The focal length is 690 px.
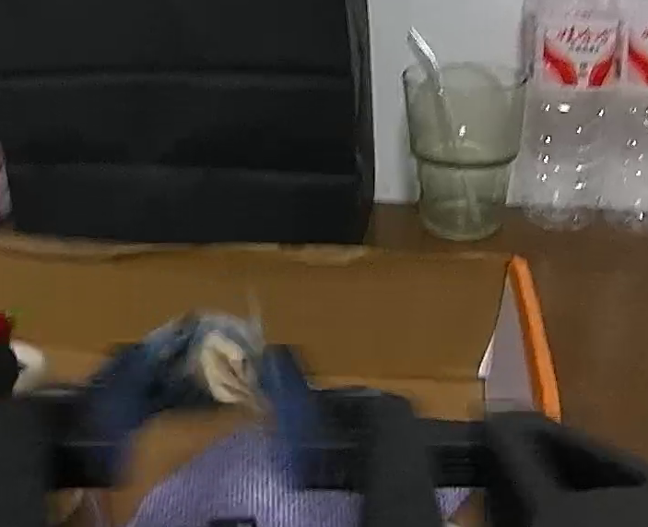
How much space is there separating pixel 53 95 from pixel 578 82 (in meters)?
0.353

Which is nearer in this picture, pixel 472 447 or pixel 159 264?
pixel 472 447

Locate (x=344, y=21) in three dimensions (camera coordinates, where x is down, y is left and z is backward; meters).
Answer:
(-0.134, -0.014, -0.369)

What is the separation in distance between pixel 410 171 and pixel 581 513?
0.470 m

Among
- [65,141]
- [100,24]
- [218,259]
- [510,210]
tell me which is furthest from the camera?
[510,210]

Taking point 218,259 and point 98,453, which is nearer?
point 98,453

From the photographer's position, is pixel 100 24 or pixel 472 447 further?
pixel 100 24

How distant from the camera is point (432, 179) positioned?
0.476 meters

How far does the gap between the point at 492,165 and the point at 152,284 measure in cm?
24.4

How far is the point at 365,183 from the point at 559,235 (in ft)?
0.501

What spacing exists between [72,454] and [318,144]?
34.2 cm

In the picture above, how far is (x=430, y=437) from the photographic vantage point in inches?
3.60

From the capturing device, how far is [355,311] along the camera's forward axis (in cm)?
32.8

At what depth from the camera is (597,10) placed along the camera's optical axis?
1.322 feet

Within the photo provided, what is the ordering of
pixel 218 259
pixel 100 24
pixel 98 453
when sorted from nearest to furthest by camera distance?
pixel 98 453, pixel 218 259, pixel 100 24

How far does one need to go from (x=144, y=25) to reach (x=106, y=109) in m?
0.064

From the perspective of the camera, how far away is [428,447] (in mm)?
86

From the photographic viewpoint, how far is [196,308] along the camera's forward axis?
0.341m

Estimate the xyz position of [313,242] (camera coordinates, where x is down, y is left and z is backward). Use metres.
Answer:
(-0.013, 0.006, -0.441)

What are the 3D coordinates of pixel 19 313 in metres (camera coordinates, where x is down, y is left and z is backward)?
(0.031, 0.172, -0.366)

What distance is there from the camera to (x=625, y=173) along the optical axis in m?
0.459

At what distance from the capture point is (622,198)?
1.548 feet

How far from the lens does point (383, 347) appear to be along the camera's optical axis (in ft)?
1.100
